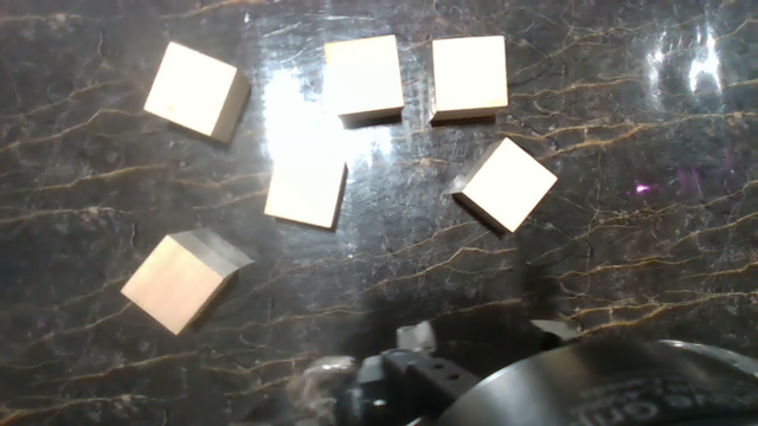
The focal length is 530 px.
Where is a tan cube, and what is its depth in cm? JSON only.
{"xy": [469, 58], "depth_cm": 37.5}
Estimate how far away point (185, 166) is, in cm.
41.4
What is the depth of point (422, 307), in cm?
42.8
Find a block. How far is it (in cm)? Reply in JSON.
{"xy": [201, 88], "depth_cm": 36.5}
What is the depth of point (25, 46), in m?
0.404
